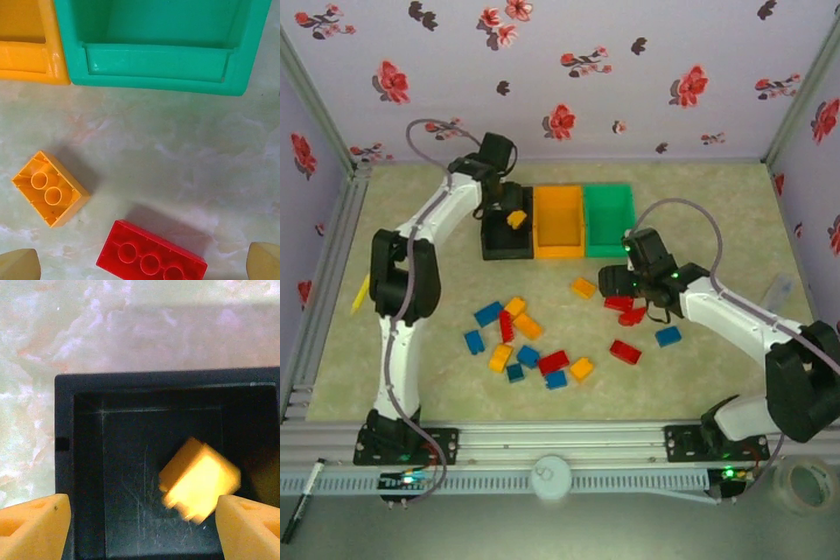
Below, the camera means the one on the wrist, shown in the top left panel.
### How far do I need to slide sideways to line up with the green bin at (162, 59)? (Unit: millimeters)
14 millimeters right, approximately.

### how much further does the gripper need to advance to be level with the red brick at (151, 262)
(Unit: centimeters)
Approximately 5.3 centimeters.

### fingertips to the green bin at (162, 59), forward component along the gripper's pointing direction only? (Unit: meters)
Around 0.105 meters to go.

